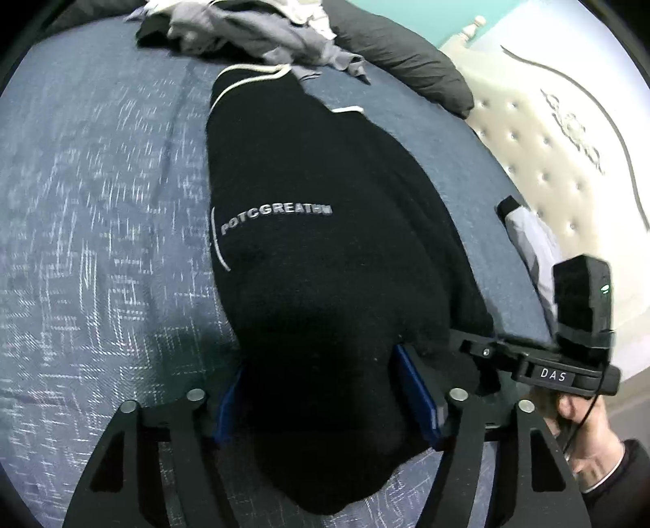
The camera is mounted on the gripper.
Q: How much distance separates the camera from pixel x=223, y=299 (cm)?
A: Approximately 11.0 centimetres
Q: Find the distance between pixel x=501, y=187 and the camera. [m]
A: Approximately 0.602 metres
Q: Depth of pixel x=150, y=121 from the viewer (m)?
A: Approximately 0.132 metres
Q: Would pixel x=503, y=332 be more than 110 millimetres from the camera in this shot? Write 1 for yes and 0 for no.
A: 1
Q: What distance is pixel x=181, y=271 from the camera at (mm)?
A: Approximately 114 millimetres
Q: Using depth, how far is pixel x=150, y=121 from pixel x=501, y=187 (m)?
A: Approximately 0.845 metres
